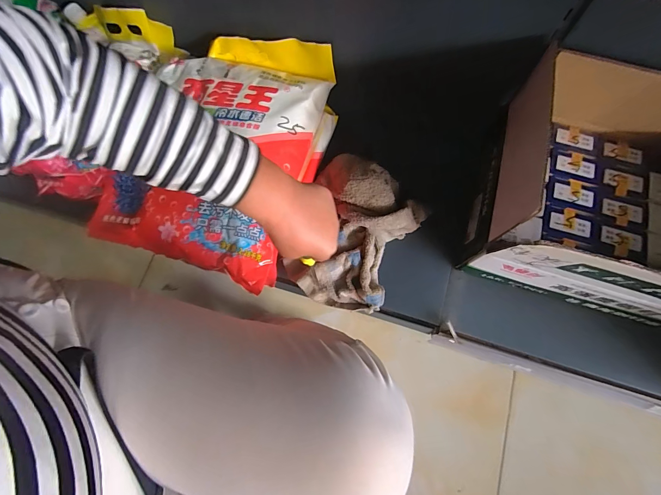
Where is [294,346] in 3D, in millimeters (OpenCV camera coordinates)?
(-29, 80, 267)

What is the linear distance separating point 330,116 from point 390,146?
0.408 ft

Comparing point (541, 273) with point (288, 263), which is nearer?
point (541, 273)

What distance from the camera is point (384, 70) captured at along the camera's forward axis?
0.523 meters

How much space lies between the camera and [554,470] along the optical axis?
0.632 meters

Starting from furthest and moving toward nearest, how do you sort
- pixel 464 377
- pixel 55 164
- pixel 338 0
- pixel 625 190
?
1. pixel 464 377
2. pixel 55 164
3. pixel 625 190
4. pixel 338 0

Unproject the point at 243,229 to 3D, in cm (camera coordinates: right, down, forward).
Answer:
(-12.9, -2.7, 49.0)

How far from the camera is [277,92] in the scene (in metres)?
0.526

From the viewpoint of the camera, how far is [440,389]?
64.8cm

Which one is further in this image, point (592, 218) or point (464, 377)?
point (464, 377)

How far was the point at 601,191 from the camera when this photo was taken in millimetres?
468

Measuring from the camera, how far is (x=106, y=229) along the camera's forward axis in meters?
0.531

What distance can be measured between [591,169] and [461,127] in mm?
194

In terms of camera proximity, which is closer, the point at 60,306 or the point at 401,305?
the point at 60,306

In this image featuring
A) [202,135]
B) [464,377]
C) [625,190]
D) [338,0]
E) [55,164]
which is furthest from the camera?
[464,377]

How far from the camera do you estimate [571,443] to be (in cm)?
65.4

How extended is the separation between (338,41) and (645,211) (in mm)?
502

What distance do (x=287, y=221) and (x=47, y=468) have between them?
0.224 meters

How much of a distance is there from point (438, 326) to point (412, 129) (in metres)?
0.342

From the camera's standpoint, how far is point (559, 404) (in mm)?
684

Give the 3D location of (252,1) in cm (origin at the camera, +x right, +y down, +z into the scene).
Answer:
(-11.5, -36.1, 48.5)

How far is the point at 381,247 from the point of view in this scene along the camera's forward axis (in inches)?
21.46

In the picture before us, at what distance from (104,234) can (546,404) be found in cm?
89.6
